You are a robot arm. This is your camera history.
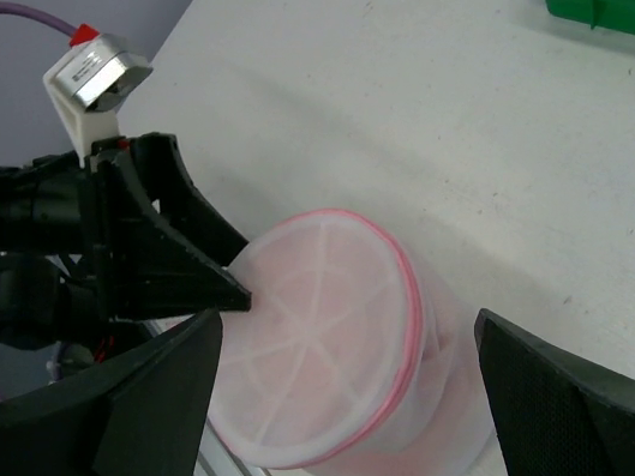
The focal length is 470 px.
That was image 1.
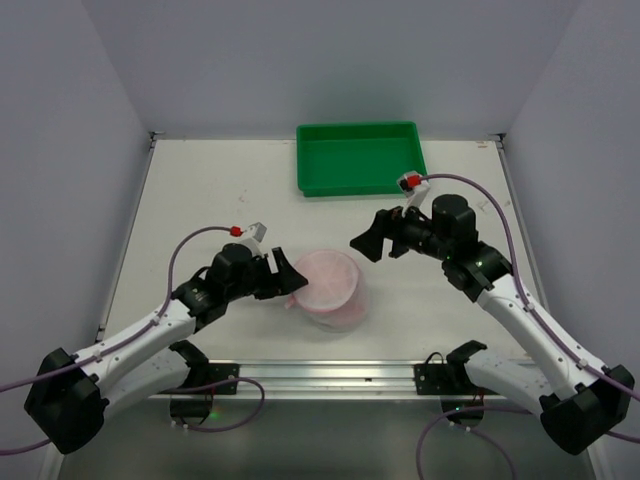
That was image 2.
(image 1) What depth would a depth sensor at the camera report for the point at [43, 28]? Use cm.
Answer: Looks like 63.8 cm.
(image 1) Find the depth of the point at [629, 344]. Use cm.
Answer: It's roughly 30.0 cm from the lens.
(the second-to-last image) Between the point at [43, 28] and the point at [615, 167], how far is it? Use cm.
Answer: About 68.7 cm, straight-line.
